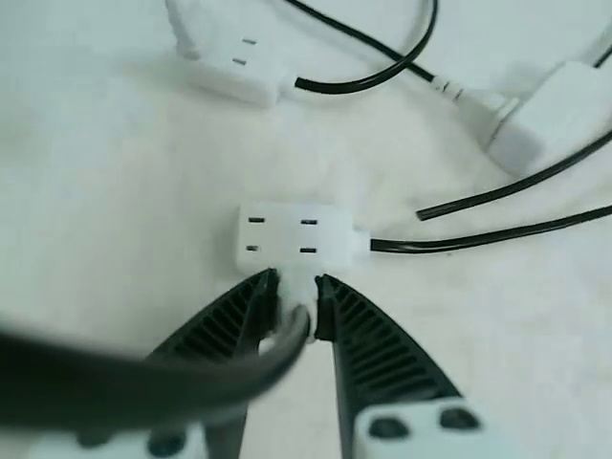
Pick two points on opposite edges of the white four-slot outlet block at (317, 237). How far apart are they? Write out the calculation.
Actual span ≈ 5.8 cm
Endpoints: (236, 237), (369, 237)
Span in the image = 369 − 236 = 133 px
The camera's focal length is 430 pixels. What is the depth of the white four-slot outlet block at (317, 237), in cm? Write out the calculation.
Depth = focal length × actual span ÷ span in the image = 430 × 5.8 ÷ 133 = 18.8 cm
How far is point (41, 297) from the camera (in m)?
0.191
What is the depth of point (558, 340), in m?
0.181
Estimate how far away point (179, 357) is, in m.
0.093
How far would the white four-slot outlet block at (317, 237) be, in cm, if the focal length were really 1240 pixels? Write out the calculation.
Depth = focal length × actual span ÷ span in the image = 1240 × 5.8 ÷ 133 = 54.1 cm
